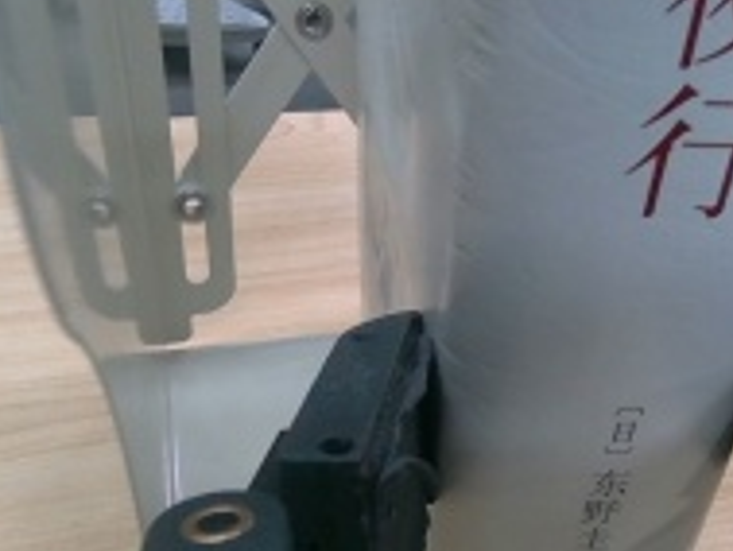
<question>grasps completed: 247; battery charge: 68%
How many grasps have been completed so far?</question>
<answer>So far, 247 grasps have been completed.</answer>
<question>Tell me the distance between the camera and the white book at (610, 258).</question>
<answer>7.1 cm</answer>
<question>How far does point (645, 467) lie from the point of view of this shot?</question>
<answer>8.4 cm</answer>
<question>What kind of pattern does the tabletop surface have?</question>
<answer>Light wood grain</answer>
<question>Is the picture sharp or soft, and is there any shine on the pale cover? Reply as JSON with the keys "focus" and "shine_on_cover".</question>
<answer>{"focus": "soft", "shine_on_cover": true}</answer>
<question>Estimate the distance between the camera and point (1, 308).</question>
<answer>28.2 cm</answer>
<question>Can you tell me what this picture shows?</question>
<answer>A close-up of a pale book cover with East Asian characters beside a black gripper part and a grey slotted piece with screws, over a light wooden surface.</answer>
